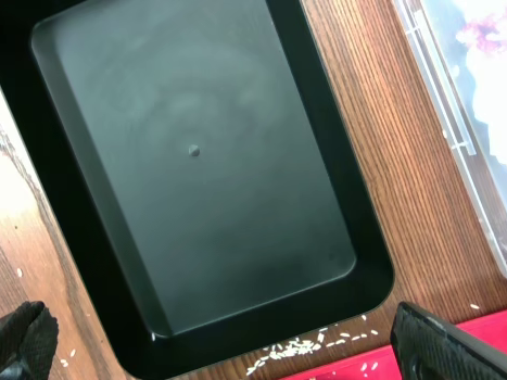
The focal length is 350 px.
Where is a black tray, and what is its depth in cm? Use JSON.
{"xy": [169, 93], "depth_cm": 25.2}
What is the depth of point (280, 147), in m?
0.253
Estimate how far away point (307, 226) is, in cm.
25.8
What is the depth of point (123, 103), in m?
0.255
